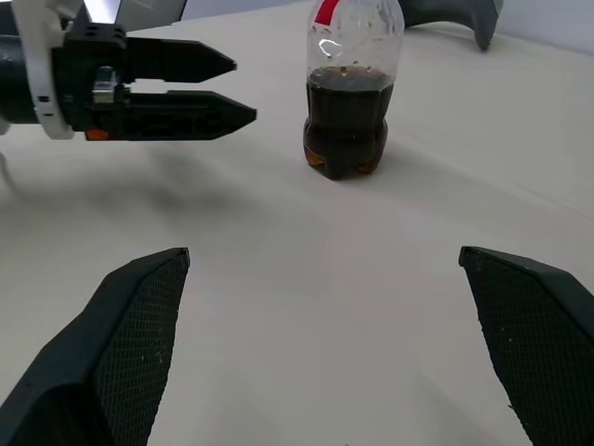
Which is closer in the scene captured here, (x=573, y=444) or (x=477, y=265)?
(x=573, y=444)

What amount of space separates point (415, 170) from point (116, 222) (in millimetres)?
227

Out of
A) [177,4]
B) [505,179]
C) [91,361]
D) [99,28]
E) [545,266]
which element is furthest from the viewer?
[177,4]

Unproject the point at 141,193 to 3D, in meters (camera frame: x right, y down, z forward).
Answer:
(-0.113, -0.021, 0.291)

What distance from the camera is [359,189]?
30.6 centimetres

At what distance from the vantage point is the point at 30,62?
204 mm

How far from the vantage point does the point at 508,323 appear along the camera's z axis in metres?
0.08

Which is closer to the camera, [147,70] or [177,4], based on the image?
[147,70]

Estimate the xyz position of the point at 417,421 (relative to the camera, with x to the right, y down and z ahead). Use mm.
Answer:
(47, 78, 159)

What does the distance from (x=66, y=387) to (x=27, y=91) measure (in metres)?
0.22

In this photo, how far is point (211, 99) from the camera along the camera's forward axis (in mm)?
228

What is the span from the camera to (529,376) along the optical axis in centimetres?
7.5

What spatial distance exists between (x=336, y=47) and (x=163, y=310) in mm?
219

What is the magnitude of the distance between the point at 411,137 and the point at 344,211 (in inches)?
4.99

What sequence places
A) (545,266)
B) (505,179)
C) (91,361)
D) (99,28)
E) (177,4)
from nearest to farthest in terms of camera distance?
(91,361)
(545,266)
(99,28)
(505,179)
(177,4)

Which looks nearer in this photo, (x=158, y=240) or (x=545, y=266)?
(x=545, y=266)

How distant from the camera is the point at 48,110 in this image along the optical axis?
0.711 ft

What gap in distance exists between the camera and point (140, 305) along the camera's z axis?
7.1 cm

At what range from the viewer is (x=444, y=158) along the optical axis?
0.34 m

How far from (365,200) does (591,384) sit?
23.7cm

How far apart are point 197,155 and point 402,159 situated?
169 mm

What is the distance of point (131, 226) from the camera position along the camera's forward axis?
26.3 cm

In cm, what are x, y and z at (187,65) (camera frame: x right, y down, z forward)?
(-7.8, -11.3, 28.7)
